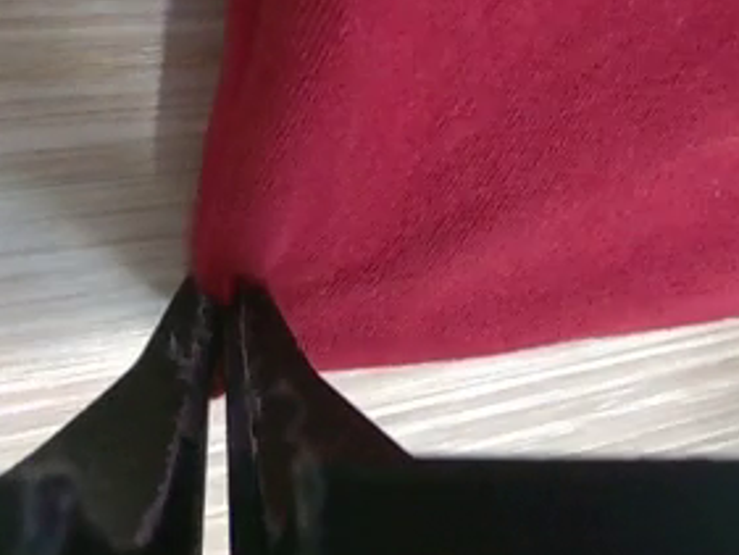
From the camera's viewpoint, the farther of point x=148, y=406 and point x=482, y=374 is point x=482, y=374.
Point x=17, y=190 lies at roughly 4.6 inches from the camera.
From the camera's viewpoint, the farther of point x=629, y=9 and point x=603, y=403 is point x=603, y=403.
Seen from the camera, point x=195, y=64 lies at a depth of 4.4 inches.
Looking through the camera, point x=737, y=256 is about 8.1 inches away.
